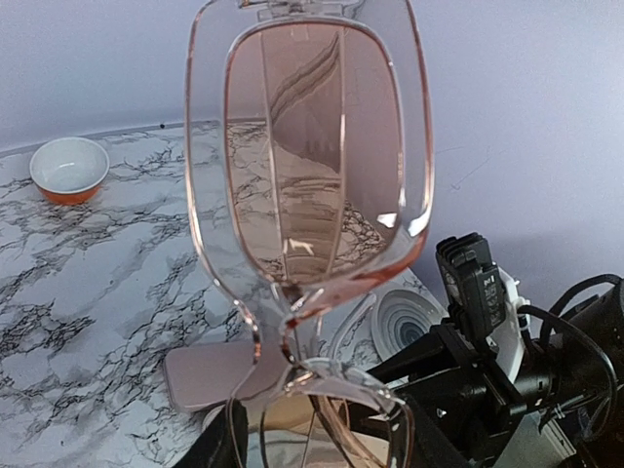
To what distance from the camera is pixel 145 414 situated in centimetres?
27.8

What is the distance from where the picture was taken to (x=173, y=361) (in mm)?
305

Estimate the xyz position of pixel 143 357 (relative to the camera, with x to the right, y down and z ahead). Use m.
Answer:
(-0.194, 0.130, 0.317)

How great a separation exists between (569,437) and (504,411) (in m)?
0.839

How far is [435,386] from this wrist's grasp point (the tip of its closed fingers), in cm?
10.3

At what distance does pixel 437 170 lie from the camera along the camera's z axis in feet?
2.133

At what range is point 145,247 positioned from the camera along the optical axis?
405mm

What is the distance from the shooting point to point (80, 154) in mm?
385

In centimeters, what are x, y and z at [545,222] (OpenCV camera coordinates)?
(43.9, -3.5, 53.3)

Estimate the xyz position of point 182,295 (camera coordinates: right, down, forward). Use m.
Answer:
(-0.172, 0.070, 0.391)

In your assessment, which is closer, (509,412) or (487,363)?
(509,412)

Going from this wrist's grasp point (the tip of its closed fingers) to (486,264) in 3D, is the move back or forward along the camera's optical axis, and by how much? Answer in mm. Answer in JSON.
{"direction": "forward", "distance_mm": 53}

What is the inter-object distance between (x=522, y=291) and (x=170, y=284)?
0.651m

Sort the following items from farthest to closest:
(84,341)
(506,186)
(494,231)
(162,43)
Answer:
1. (494,231)
2. (506,186)
3. (162,43)
4. (84,341)

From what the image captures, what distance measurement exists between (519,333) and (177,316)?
0.357 m

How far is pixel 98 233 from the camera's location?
1.235ft

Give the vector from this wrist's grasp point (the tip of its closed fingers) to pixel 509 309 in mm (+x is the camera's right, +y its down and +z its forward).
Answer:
(100, -17, 59)

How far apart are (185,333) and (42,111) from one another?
17.04 inches

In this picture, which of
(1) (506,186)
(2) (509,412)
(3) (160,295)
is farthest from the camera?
(1) (506,186)

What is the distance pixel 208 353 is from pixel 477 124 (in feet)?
1.984

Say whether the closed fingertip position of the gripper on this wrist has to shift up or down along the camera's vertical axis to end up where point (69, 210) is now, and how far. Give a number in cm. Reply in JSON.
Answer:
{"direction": "up", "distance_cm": 9.6}

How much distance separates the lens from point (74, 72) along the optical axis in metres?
0.375

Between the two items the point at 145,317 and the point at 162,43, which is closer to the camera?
the point at 145,317

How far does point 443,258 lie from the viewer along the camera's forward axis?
15.9cm

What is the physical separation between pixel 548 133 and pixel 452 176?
0.220 meters

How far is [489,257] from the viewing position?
0.479ft

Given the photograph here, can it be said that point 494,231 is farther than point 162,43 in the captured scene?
Yes
